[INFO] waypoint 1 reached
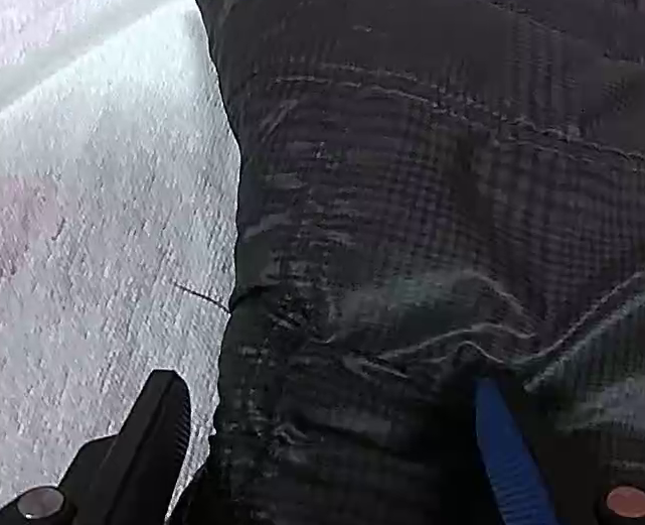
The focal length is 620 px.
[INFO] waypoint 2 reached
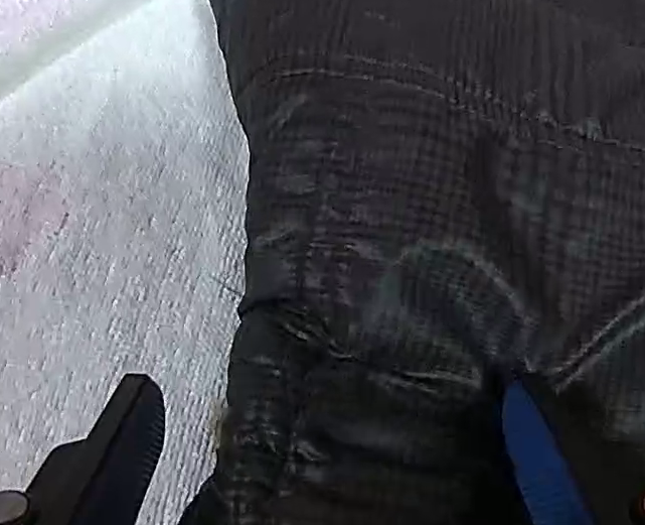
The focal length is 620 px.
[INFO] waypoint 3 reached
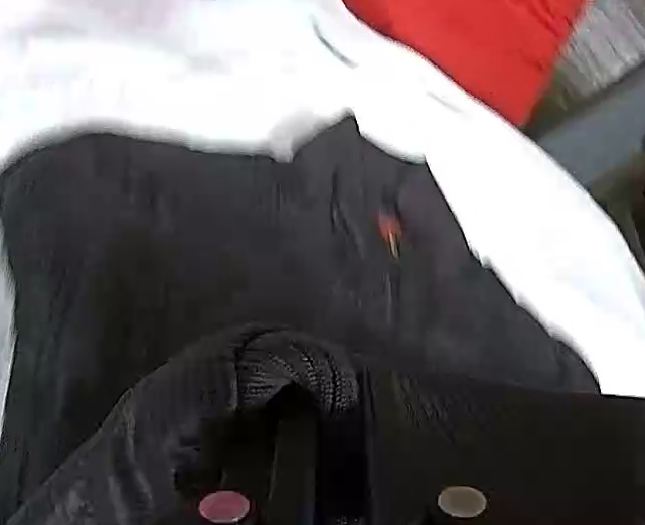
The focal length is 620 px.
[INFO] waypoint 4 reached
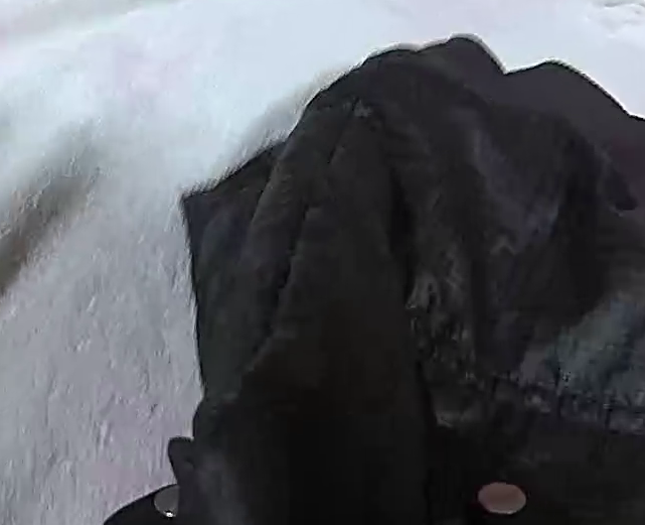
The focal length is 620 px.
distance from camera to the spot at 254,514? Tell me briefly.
9cm or so.
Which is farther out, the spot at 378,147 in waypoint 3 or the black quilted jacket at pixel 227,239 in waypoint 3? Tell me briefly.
My answer is the spot at 378,147 in waypoint 3.
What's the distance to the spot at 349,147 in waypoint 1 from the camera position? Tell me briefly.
It's about 13cm away.
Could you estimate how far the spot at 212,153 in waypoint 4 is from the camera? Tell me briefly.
About 21cm from the camera.
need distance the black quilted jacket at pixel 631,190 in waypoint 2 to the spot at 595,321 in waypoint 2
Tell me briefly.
Looks like 4cm.
